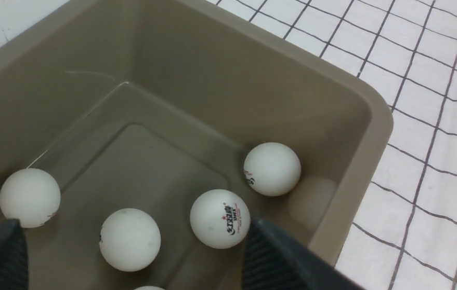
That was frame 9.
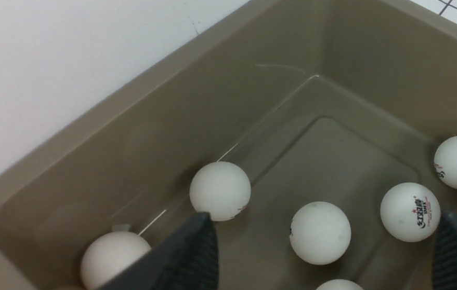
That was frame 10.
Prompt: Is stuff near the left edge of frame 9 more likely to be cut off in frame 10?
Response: No.

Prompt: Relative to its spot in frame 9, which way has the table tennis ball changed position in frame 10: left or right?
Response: Right.

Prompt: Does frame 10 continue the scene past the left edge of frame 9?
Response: Yes.

